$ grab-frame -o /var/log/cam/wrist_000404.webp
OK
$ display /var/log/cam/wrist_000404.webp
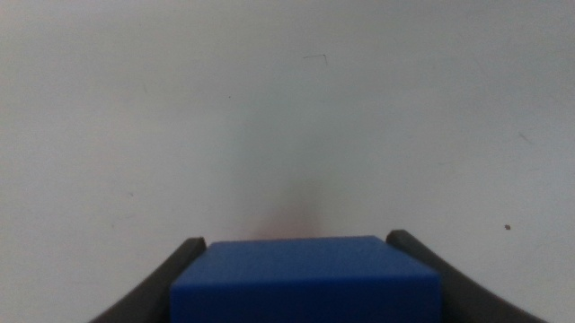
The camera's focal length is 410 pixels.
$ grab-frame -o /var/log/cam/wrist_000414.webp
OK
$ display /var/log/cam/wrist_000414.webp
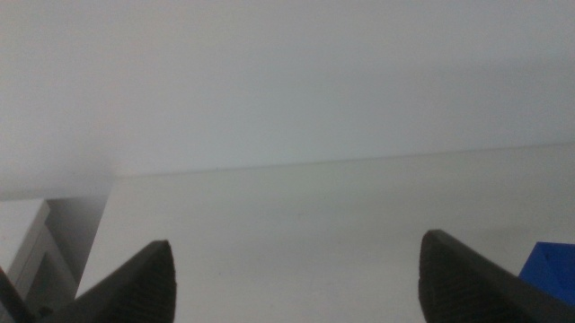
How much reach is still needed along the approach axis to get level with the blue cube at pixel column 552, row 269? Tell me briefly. Around 21.0 centimeters forward.
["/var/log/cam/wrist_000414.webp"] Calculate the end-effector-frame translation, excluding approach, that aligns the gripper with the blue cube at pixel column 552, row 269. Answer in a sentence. Slide 24.2 centimeters right and 16.2 centimeters down.
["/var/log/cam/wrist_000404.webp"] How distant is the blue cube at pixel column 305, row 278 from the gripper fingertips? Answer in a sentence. The fingertips are 2.7 centimeters from the blue cube at pixel column 305, row 278.
